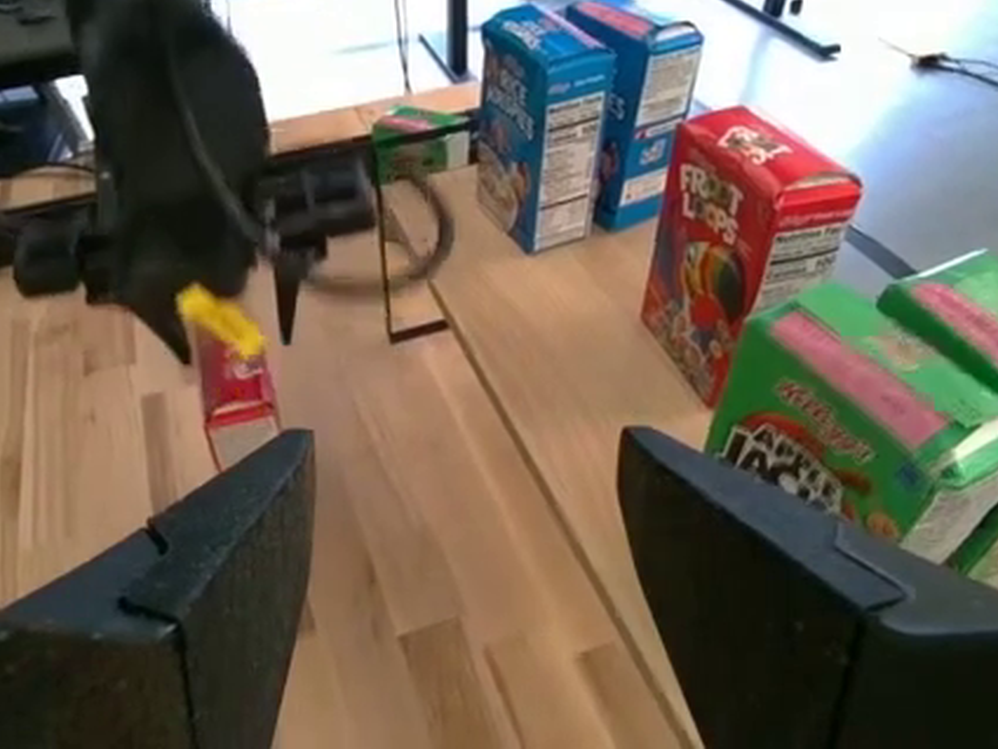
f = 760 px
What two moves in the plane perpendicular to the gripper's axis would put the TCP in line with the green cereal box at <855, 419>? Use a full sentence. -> Move the gripper 12.0 centimeters to the right and 4.6 centimeters down.
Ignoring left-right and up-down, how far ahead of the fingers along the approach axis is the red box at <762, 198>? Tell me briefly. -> About 20.4 centimeters, forward only.
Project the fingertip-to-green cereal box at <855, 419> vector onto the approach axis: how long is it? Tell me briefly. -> Something like 10.0 centimeters.
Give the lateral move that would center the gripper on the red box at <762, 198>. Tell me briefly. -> Around 13.1 centimeters to the right.
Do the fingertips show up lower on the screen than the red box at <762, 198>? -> Yes.
